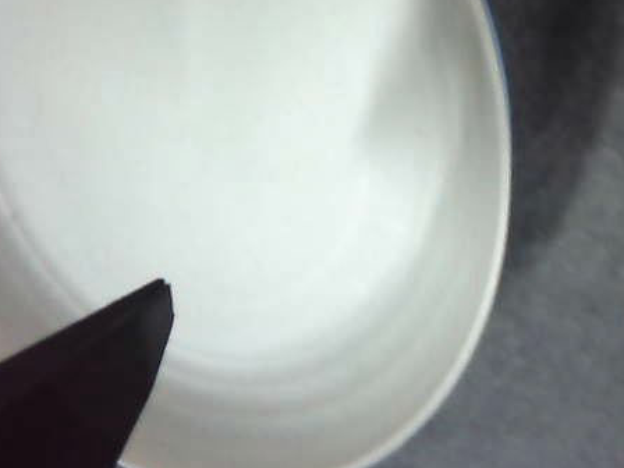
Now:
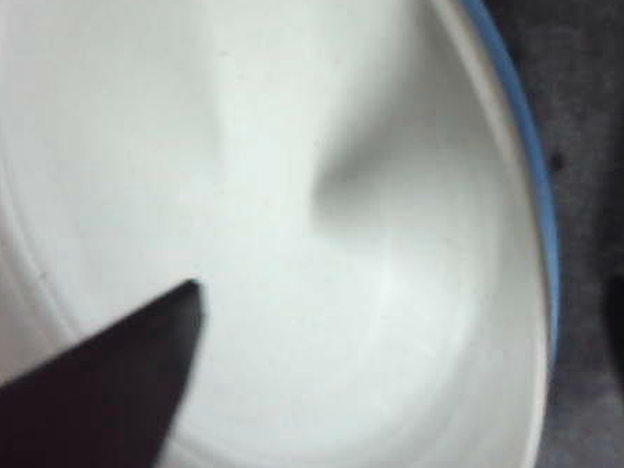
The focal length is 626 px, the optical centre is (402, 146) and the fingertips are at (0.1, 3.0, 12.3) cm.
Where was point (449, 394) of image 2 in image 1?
[419, 264]
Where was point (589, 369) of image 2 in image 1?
[525, 242]
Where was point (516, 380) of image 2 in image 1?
[478, 232]
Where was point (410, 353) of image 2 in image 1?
[385, 234]
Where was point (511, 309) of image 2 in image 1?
[474, 176]
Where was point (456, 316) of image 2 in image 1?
[425, 195]
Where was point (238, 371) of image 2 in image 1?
[221, 282]
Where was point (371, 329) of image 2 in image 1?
[350, 219]
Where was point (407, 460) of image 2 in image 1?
[381, 329]
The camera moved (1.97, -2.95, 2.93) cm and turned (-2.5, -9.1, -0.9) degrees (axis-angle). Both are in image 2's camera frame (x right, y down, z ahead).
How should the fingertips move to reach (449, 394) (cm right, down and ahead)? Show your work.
Match in image 1: (419, 264)
Lens distortion: small
With the camera's turn undone = (419, 264) rotated by (2.5, 9.1, 0.9) degrees = (518, 239)
Disparity in y = 239 − 394 = -155 px
Pixels from centre = 239 − 146 = 93 px
Depth = (focal length × move down − pixels from centre × move ahead) / disparity = (626 × (-2.95) − 93 × 2.93) / (-155) = (-1846.7 − 272.49) / (-155) = -2119.19 / (-155) = 13.7 cm
Right of the camera = (x − centre x) × depth / focal length = (449 − 402) × 13.7 / 626 = 1.0 cm
Down from the camera = (y − centre y) × depth / focal length = (394 − 146) × 13.7 / 626 = 5.4 cm
Offset = (right, down, depth) − fingertips = (1.0, 5.4, 13.7) − (0.1, 3.0, 12.3) = (0.9, 2.4, 1.4) cm
Between the fingers? no
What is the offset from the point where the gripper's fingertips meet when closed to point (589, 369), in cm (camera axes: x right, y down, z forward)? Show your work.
Match in image 1: (525, 242)
Lens distortion: small
With the camera's turn undone = (525, 242) rotated by (2.5, 9.1, 0.9) degrees = (630, 221)
Disparity in y = 221 − 369 = -148 px
Pixels from centre = 221 − 146 = 75 px
Depth = (focal length × move down − pixels from centre × move ahead) / disparity = (626 × (-2.95) − 75 × 2.93) / (-148) = (-1846.7 − 219.75) / (-148) = -2066.45 / (-148) = 14.0 cm
Right of the camera = (x − centre x) × depth / focal length = (589 − 402) × 14.0 / 626 = 4.2 cm
Down from the camera = (y − centre y) × depth / focal length = (369 − 146) × 14.0 / 626 = 5.0 cm
Offset = (right, down, depth) − fingertips = (4.2, 5.0, 14.0) − (0.1, 3.0, 12.3) = (4.1, 2.0, 1.7) cm
Between the fingers? no
